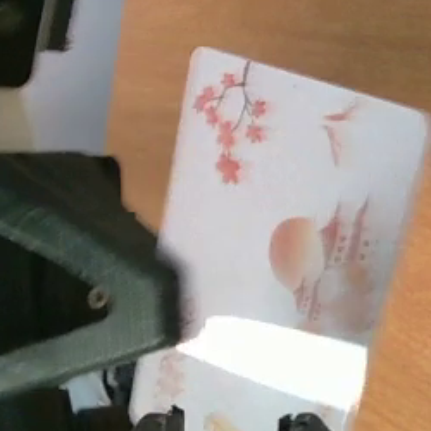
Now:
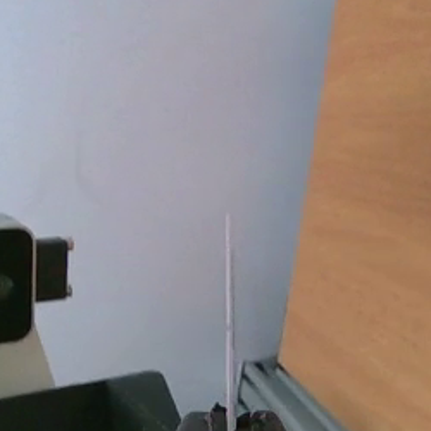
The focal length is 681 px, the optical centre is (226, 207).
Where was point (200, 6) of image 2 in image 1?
out of view
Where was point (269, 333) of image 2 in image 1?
hidden
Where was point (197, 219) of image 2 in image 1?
hidden
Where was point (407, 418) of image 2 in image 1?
hidden
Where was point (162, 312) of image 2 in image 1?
out of view
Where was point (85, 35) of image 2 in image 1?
out of view
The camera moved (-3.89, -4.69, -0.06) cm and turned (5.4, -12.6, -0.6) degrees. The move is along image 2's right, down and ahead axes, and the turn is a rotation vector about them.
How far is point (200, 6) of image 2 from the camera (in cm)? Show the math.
Same point in image 1: out of view, so can't triangulate
Depth by eye ≈ 68.1 cm
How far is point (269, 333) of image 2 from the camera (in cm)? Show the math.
Same point in image 1: hidden, so can't triangulate
Depth by eye ≈ 76.5 cm
